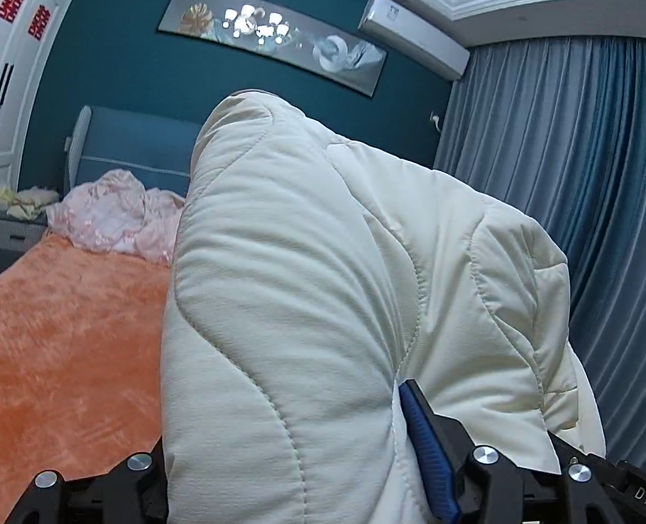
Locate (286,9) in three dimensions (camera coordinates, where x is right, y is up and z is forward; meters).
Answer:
(-0.201, 1.599, 1.723)

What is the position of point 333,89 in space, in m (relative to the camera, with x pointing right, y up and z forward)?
(0.073, 1.104, 2.004)

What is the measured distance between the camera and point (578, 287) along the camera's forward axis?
140.5 centimetres

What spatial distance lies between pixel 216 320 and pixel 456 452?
2.79 inches

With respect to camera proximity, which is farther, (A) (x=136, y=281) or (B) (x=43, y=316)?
(A) (x=136, y=281)

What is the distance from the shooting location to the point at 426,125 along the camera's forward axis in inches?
91.51

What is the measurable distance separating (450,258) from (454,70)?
2572mm

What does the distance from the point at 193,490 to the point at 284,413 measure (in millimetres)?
28

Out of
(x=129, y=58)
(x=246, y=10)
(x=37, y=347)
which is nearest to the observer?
(x=37, y=347)

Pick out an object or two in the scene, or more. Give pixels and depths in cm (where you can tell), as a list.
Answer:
- thick cream quilted coat (288, 302): 9.1 cm
- nightstand (14, 238)
- bed (3, 374)

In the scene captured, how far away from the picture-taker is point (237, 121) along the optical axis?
5.97 inches

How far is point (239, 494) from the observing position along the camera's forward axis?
59mm

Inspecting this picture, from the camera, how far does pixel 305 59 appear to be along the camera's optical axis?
1.88 m

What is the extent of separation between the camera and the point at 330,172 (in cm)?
14.0

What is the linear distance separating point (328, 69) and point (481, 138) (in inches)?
41.97

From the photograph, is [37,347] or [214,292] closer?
[214,292]

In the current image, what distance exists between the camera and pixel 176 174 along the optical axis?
165.6 cm

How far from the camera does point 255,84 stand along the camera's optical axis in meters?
1.81
